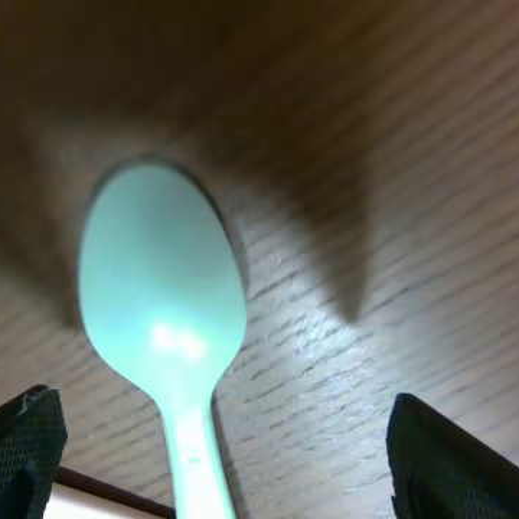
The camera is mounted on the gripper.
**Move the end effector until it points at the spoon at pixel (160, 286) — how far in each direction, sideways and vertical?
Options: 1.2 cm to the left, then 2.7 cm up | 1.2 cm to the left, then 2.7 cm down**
1.2 cm to the left, then 2.7 cm up

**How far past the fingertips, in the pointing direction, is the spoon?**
1.1 cm

